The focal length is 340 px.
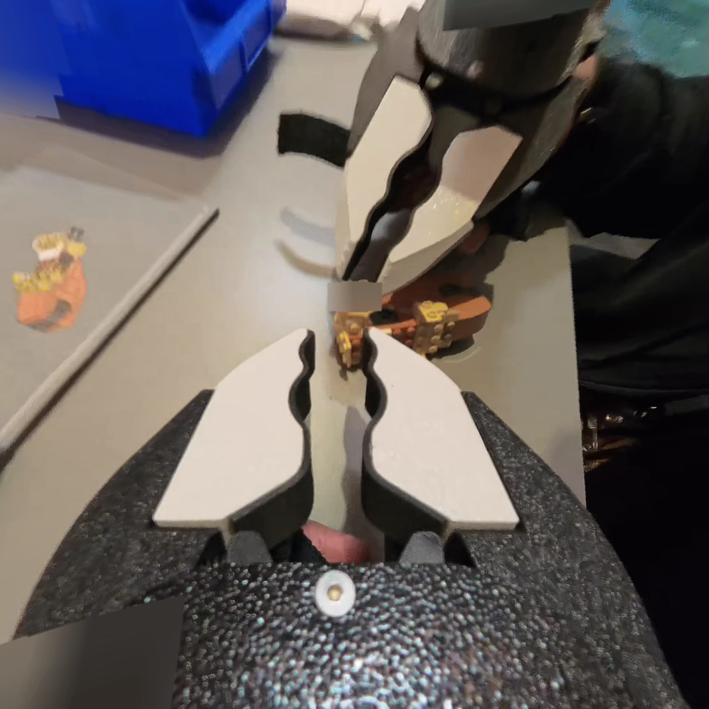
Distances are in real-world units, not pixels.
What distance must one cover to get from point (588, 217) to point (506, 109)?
189 mm

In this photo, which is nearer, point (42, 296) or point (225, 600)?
point (225, 600)

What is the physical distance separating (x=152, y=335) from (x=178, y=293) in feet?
0.104

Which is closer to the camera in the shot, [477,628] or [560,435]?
[477,628]

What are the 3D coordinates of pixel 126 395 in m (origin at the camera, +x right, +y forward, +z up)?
(-0.116, 0.168, -0.021)

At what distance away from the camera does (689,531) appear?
0.172 meters

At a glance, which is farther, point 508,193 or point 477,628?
point 508,193

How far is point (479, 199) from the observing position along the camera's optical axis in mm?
158

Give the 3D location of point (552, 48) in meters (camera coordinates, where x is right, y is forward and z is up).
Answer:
(0.083, 0.150, 0.129)

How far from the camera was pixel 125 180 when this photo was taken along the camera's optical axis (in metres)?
0.234

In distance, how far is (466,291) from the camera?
21.2 centimetres

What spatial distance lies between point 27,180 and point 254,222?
148 mm

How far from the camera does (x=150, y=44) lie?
21.8 centimetres

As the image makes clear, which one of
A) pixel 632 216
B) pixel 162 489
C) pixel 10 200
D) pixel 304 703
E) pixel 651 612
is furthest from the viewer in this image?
pixel 632 216

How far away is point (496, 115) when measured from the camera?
0.521ft

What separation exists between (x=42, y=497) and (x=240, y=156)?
0.853 ft

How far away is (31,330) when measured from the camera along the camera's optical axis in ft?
0.559

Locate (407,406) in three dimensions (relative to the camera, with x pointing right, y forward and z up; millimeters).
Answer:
(13, 89, -14)

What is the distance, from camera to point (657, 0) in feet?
10.440

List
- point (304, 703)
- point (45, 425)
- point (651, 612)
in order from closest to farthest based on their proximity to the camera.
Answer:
1. point (304, 703)
2. point (45, 425)
3. point (651, 612)

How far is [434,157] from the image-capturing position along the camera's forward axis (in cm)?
18.3

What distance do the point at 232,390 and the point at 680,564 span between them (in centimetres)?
22.7

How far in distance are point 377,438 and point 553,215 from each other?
0.316 meters
